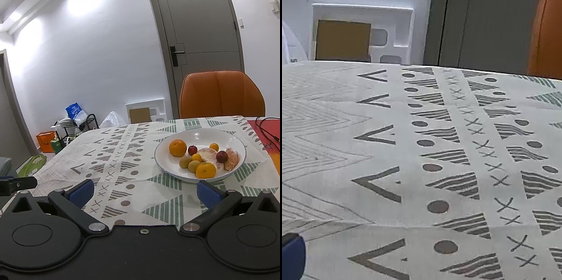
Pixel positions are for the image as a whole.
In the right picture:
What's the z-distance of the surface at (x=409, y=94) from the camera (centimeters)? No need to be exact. 53 cm.
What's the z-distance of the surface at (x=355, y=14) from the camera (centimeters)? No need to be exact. 171 cm.
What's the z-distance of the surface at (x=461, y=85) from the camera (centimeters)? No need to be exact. 57 cm.
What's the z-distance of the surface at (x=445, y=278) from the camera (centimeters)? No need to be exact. 27 cm.
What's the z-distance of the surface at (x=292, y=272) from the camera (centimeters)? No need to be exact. 12 cm.
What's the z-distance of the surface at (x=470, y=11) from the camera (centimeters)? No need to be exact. 175 cm.
